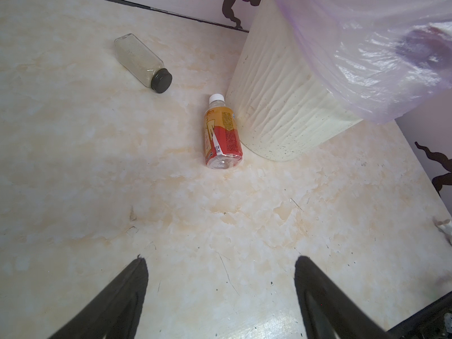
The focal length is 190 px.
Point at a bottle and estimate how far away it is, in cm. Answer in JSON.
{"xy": [136, 57], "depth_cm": 33.6}
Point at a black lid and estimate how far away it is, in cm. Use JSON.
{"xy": [160, 81], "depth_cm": 34.3}
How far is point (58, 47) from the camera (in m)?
0.334
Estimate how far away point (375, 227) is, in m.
0.408
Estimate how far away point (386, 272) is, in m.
0.372
